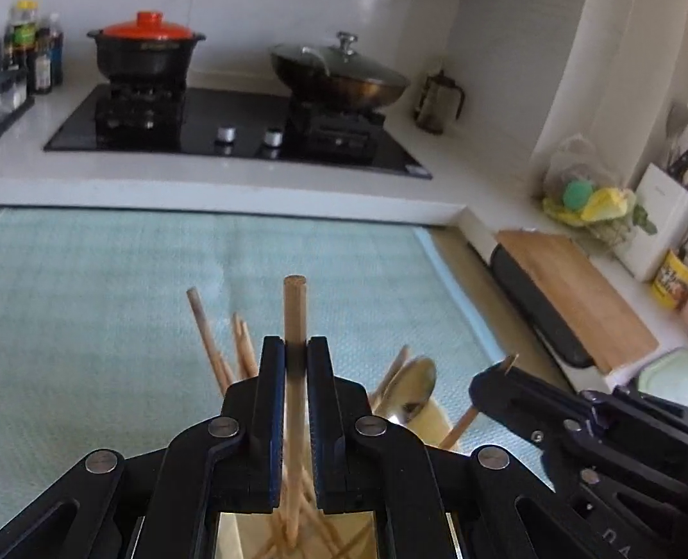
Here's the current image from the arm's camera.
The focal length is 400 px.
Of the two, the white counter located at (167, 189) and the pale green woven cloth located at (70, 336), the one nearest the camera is the pale green woven cloth.
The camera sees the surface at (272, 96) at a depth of 96 cm.
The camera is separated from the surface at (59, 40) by 66 cm.
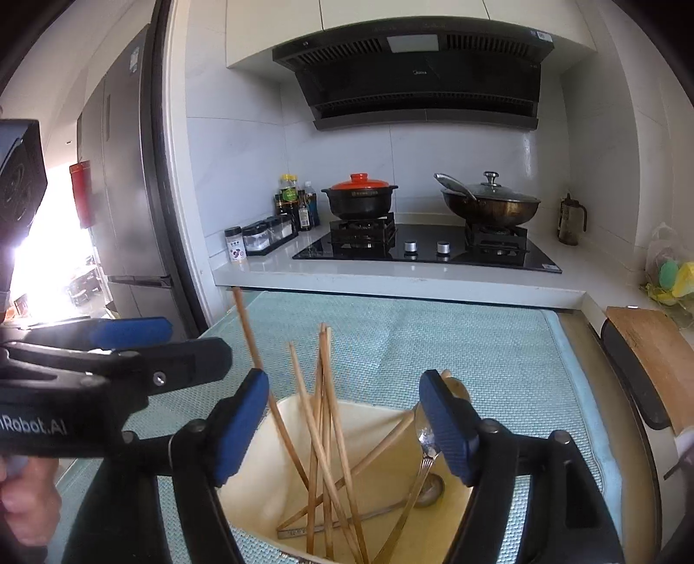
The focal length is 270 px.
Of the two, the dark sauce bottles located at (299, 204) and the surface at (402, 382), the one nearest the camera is the surface at (402, 382).
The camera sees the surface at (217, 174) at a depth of 72 cm.
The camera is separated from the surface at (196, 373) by 9 cm.
